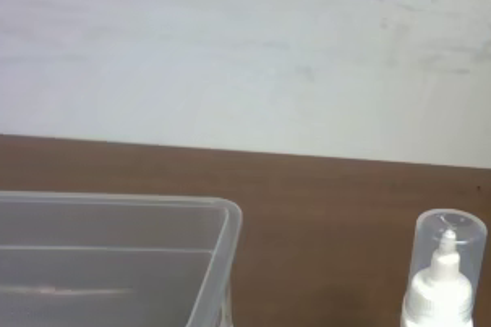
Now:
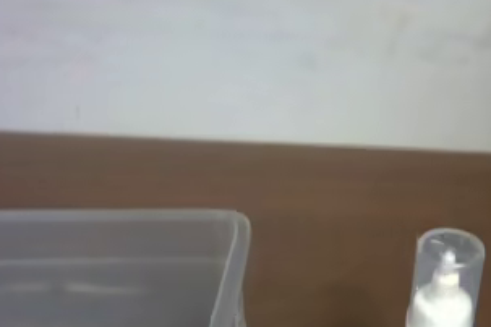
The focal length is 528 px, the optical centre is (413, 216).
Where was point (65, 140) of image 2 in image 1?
[55, 142]
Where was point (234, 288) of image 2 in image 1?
[222, 271]
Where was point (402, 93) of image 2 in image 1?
[399, 105]
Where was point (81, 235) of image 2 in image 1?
[65, 219]
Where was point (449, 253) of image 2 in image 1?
[450, 230]
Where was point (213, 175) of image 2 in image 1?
[204, 180]
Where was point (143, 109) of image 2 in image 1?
[136, 113]
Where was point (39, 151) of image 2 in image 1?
[27, 152]
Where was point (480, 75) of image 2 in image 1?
[477, 89]
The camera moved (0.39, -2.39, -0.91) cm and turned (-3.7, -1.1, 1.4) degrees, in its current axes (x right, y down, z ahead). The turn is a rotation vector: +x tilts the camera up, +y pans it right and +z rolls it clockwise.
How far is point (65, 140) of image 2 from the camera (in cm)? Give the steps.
Match in image 1: (55, 142)
Lens distortion: small
Corrected for the turn = (55, 142) rotated by (3.7, 1.1, -1.4) degrees = (64, 117)
Shift in y = 117 − 140 = -23 px
Pixels from centre = 117 − 216 = -99 px
Depth = (focal length × move down − pixels from centre × move ahead) ÷ shift = (528 × (-2.39) − (-99) × (-0.91)) ÷ (-23) = (-1261.92 − 90.09) ÷ (-23) = -1352.01 ÷ (-23) = 58.8 cm
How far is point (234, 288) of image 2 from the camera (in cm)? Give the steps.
Match in image 1: (222, 271)
Lens distortion: small
Corrected for the turn = (222, 271) rotated by (3.7, 1.1, -1.4) degrees = (235, 241)
Shift in y = 241 − 288 = -47 px
Pixels from centre = 241 − 216 = 25 px
Depth = (focal length × move down − pixels from centre × move ahead) ÷ shift = (528 × (-2.39) − 25 × (-0.91)) ÷ (-47) = (-1261.92 − (-22.75)) ÷ (-47) = -1239.17 ÷ (-47) = 26.4 cm
